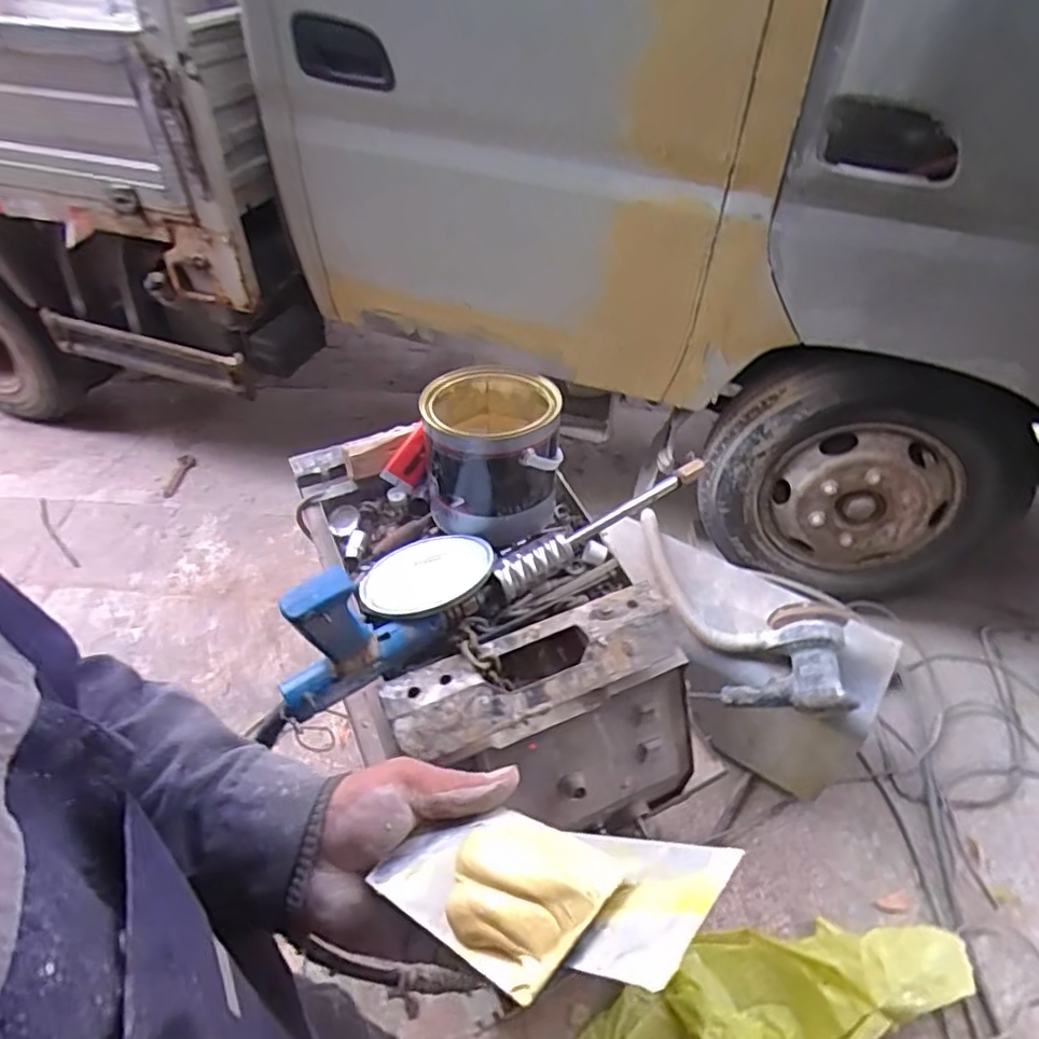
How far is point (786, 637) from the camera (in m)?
1.15
